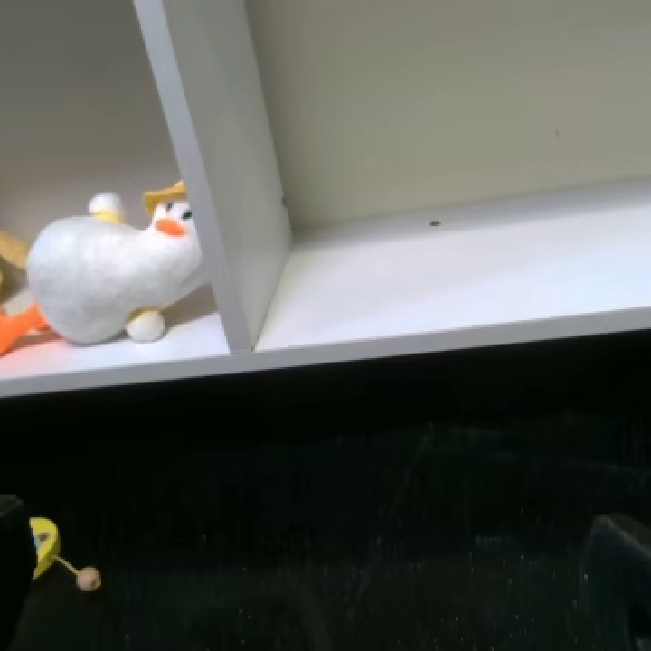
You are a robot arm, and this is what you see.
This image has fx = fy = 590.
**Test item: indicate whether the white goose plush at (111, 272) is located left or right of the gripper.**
My answer: left.

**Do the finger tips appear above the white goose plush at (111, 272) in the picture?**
No.

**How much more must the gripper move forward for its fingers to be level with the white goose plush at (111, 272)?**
23.7 cm along the approach axis.

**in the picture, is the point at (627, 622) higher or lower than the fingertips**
In the picture, the point at (627, 622) appears lower than the fingertips.

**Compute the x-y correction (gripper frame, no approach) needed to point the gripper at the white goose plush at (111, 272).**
You'd move 12.1 cm to the left and 5.6 cm down.

